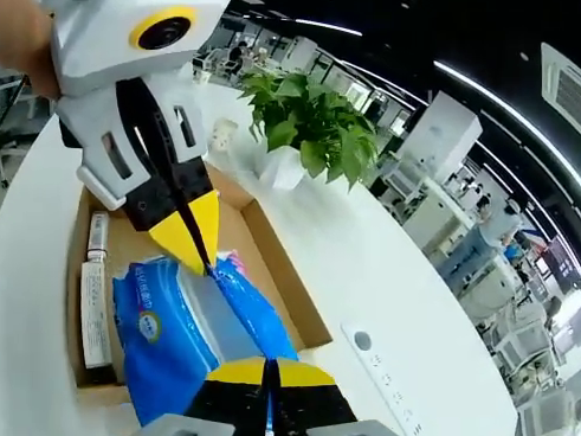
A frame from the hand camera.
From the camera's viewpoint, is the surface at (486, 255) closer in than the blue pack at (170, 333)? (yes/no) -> No.
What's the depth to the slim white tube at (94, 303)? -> Approximately 17.6 centimetres.
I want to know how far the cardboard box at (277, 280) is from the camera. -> Approximately 39.1 centimetres.
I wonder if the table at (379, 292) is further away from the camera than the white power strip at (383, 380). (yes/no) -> Yes.
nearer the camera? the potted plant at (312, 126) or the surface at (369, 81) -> The potted plant at (312, 126).
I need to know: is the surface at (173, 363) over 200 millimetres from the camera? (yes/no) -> No.
